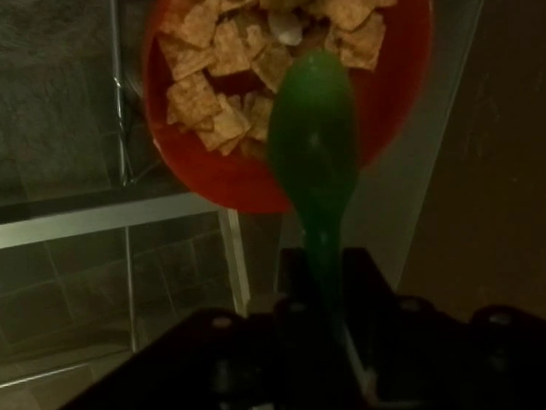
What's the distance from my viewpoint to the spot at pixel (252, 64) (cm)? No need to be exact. 22 centimetres
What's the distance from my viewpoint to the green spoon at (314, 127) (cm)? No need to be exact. 17 centimetres
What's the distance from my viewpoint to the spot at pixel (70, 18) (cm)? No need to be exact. 92 centimetres
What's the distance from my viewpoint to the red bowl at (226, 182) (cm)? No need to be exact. 24 centimetres
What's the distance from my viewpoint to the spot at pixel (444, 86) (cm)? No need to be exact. 29 centimetres
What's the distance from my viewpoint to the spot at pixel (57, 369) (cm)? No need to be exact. 132 centimetres
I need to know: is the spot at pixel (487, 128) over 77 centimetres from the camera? no
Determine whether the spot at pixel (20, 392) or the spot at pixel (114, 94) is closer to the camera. the spot at pixel (114, 94)
